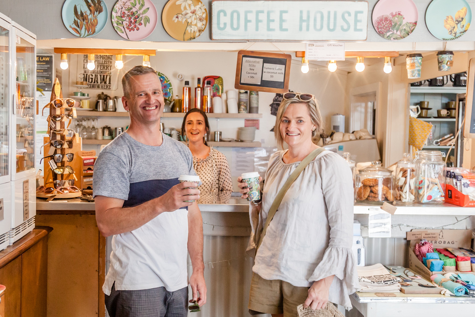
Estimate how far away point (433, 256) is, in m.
2.189
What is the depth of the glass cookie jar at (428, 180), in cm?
216.6
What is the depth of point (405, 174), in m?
2.186
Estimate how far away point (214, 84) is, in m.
5.199
